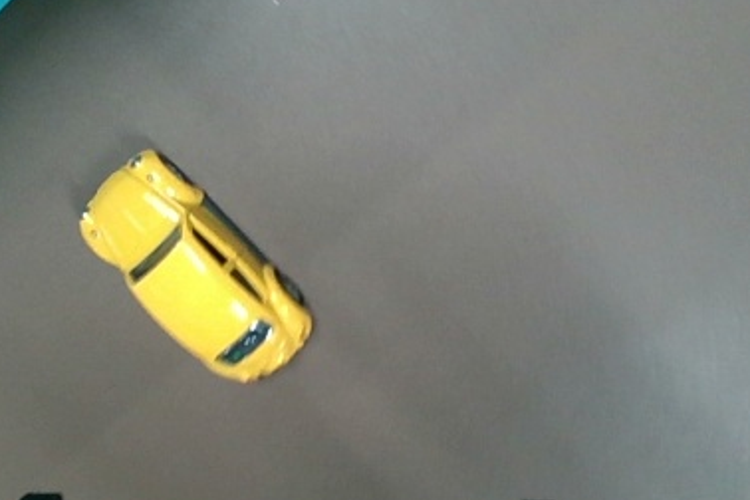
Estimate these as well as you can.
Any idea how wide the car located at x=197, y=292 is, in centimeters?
5.1cm
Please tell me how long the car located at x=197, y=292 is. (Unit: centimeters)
10.3cm
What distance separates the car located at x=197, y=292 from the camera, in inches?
11.8in
